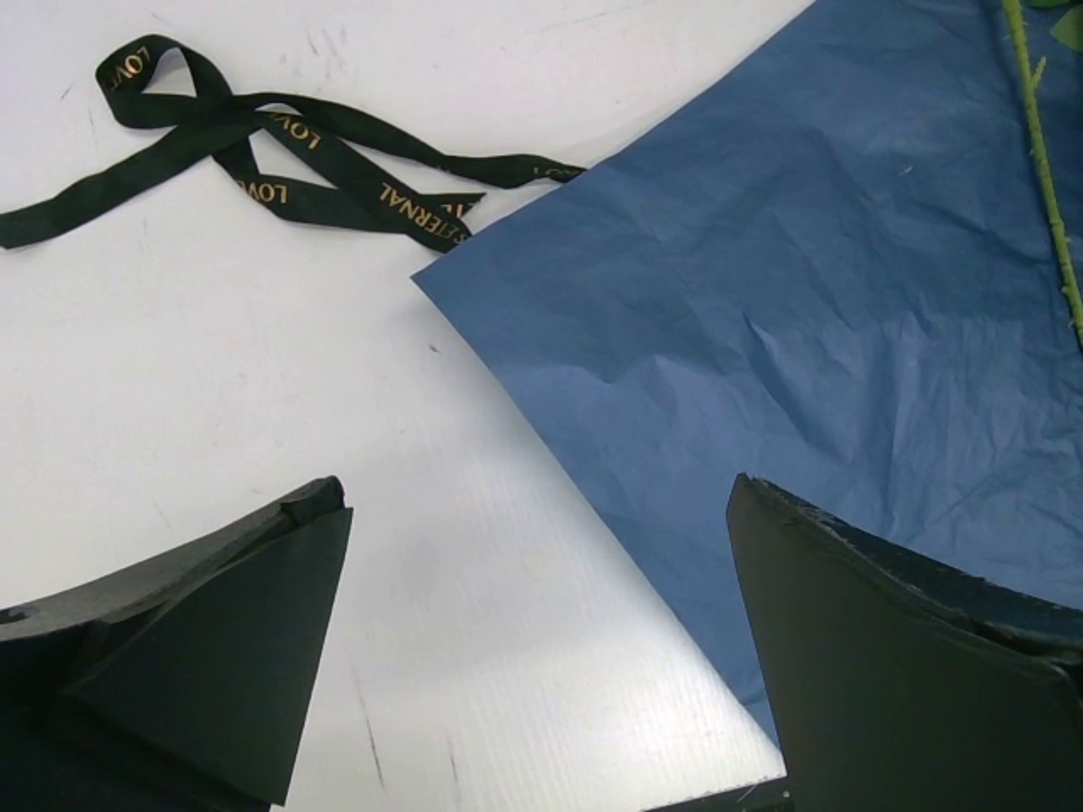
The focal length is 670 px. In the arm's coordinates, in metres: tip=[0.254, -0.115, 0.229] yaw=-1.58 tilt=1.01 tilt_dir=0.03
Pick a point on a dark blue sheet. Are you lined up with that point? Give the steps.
Dark blue sheet: at (799, 291)
Going straight down, the gripper lands at: (567, 495)
Offset right in the image ≈ 0.126 m
Offset up in the image ≈ 0.109 m
Image right, in the arm's axes = (cos(yaw), sin(yaw)) = (cos(-1.58), sin(-1.58)) = (-0.009, -1.000)
Image up, in the arm's axes = (-sin(yaw), cos(yaw)) = (1.000, -0.009)
Move = offset right * image right + offset up * image up = 0.126 * (-0.009, -1.000) + 0.109 * (1.000, -0.009) = (0.108, -0.127) m
Goal = tip + move = (0.254, -0.115) + (0.108, -0.127) = (0.362, -0.242) m
Length of the move = sqrt(0.108^2 + (-0.127)^2) = 0.167 m
Lined up (within 0.02 m)? 0.167 >= 0.02, so no
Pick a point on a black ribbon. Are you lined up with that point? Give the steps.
Black ribbon: at (212, 122)
Going straight down, the gripper lands at: (567, 495)
Offset right in the image ≈ -0.212 m
Offset up in the image ≈ 0.222 m
Image right, in the arm's axes = (cos(yaw), sin(yaw)) = (cos(-1.58), sin(-1.58)) = (-0.009, -1.000)
Image up, in the arm's axes = (-sin(yaw), cos(yaw)) = (1.000, -0.009)
Move = offset right * image right + offset up * image up = -0.212 * (-0.009, -1.000) + 0.222 * (1.000, -0.009) = (0.224, 0.210) m
Goal = tip + move = (0.254, -0.115) + (0.224, 0.210) = (0.478, 0.095) m
Length of the move = sqrt(0.224^2 + 0.210^2) = 0.307 m
Lined up (within 0.02 m)? 0.307 >= 0.02, so no
